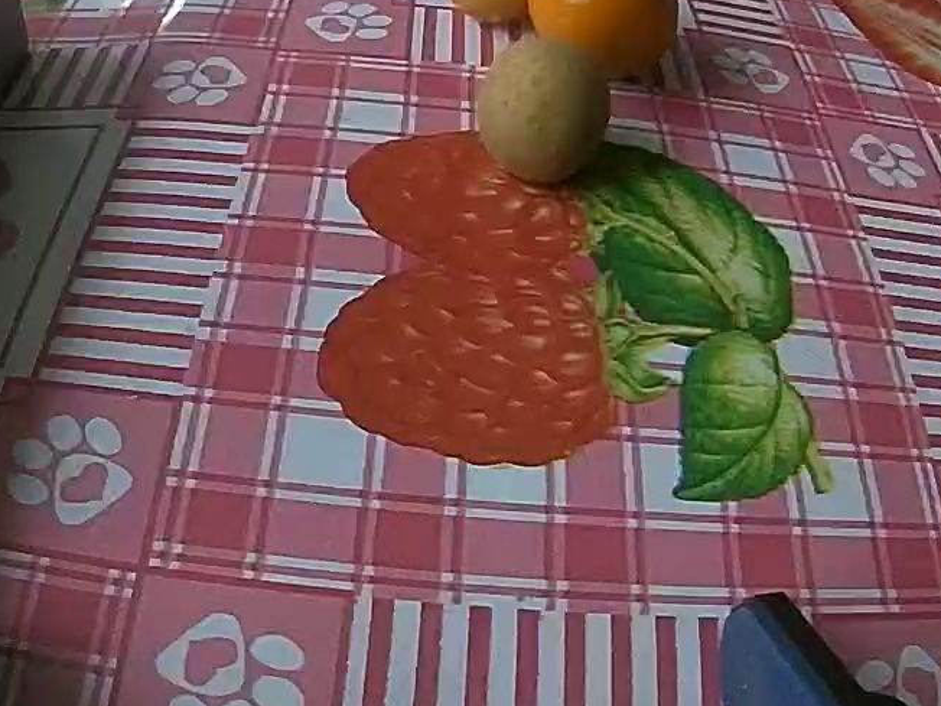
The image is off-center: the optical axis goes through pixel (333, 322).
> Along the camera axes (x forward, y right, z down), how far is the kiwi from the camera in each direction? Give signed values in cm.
(15.1, 3.4, -4.1)
